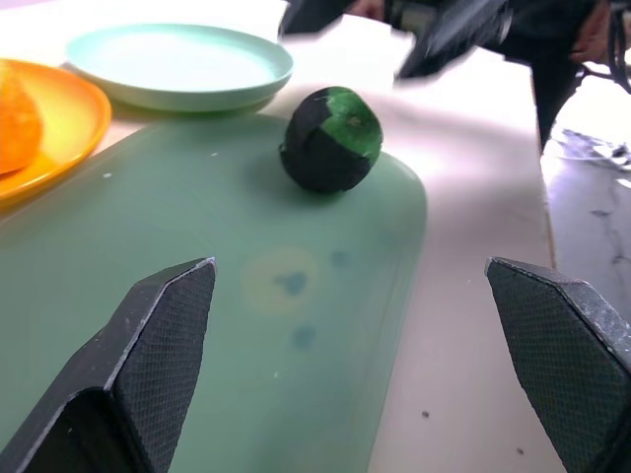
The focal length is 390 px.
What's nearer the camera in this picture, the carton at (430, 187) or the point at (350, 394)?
can't see any carton
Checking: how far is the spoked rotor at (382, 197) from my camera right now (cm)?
no spoked rotor in this image
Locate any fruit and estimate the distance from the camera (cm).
(330, 138), 21.4 cm
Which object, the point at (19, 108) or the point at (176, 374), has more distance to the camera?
point at (19, 108)
